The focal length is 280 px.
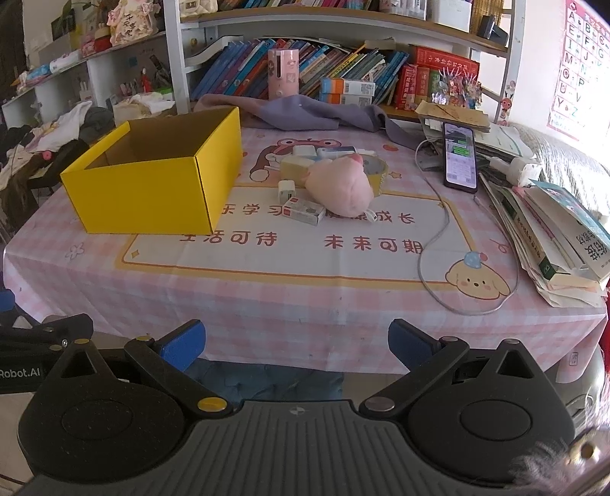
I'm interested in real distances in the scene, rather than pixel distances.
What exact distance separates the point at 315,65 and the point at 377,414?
0.837m

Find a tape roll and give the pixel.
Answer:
(376,171)

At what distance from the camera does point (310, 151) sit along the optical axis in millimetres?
505

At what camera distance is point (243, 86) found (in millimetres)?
728

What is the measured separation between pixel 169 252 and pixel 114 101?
3.007 feet

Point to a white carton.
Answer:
(305, 213)

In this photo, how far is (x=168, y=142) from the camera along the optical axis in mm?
478

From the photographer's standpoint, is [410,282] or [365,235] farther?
[365,235]

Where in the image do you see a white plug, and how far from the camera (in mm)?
[286, 191], 407 mm

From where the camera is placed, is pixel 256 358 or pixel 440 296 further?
pixel 256 358

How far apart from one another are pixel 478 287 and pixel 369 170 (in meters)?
0.272

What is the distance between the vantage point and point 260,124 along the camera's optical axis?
2.154 ft

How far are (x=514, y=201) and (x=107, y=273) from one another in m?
0.651

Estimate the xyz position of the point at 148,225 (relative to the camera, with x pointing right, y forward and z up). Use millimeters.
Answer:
(-205, 363, 41)

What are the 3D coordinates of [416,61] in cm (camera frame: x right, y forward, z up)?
(35.1, 63.1, 55.7)

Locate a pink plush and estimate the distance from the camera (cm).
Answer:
(339, 185), 35.6 cm

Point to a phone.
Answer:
[460,154]

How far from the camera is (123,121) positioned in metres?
0.581

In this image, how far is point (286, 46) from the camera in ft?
2.102

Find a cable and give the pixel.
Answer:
[419,262]

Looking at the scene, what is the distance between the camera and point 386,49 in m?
0.648

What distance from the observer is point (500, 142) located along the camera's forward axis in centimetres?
47.9

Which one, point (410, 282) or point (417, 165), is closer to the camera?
point (410, 282)
